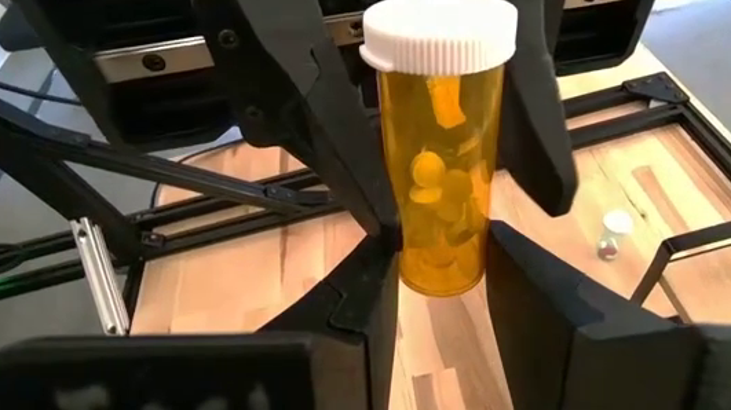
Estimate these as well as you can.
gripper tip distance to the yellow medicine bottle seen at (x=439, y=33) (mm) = 52
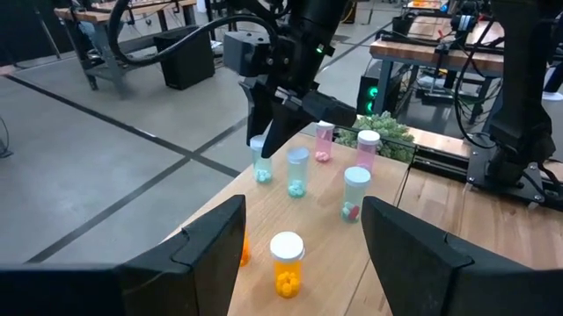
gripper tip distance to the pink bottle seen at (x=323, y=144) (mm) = 308
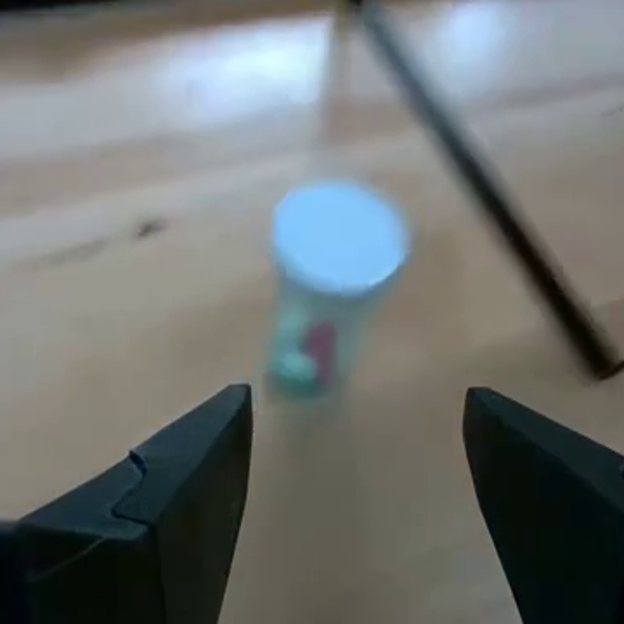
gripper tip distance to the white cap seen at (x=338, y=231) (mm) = 36
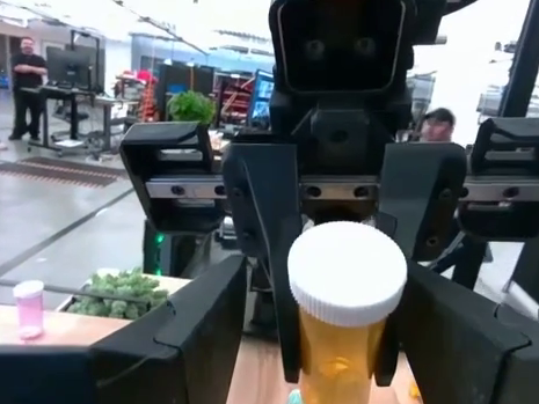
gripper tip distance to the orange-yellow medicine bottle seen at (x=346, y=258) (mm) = 25
